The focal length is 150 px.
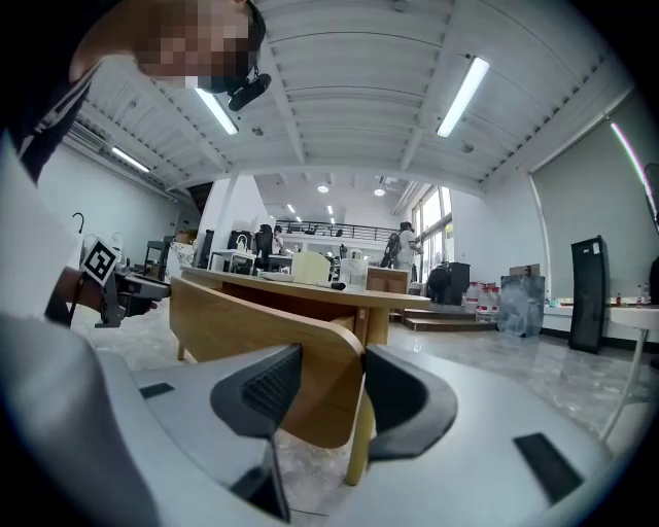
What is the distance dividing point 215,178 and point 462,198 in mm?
6414

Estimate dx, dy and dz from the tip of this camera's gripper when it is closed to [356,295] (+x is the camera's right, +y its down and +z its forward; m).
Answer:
(0.044, -0.008, 0.114)

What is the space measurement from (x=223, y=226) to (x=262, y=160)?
5.501 feet

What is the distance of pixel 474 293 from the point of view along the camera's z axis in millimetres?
2059

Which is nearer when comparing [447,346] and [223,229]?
[447,346]

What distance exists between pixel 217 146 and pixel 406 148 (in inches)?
147.22

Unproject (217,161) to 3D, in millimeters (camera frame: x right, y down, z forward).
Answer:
(-2535, -2331, 2635)

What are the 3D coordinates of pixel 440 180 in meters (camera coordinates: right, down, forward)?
(2.181, -1.694, 2.514)

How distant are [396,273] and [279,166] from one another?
3.02 meters

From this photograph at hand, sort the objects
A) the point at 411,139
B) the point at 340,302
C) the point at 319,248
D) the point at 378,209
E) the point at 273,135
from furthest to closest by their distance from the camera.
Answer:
the point at 319,248
the point at 378,209
the point at 273,135
the point at 411,139
the point at 340,302

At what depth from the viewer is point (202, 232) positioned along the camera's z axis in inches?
121.22

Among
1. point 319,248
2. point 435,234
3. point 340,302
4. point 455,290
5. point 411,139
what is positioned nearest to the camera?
point 340,302

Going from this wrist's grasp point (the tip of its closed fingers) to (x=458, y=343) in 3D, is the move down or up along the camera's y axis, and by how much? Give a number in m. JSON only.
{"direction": "down", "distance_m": 0.732}

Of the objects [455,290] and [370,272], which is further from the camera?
[455,290]

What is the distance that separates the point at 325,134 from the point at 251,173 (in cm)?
189.9

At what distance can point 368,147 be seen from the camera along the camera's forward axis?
7.901ft

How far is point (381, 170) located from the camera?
8.579ft

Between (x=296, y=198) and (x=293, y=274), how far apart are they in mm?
6463

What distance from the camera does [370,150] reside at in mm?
2474

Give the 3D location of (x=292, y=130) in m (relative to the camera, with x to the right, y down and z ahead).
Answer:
(-0.611, -2.162, 1.991)

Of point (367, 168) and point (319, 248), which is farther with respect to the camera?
point (319, 248)

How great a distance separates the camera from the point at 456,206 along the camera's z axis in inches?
136.99

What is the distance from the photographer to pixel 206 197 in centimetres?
384.9

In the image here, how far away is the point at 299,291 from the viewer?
24.4 cm

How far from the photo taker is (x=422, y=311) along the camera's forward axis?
2047 millimetres

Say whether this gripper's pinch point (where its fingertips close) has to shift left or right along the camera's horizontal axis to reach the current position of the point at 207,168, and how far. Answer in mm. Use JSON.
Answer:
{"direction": "left", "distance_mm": 3140}

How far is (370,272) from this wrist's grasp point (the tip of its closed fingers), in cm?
213.2
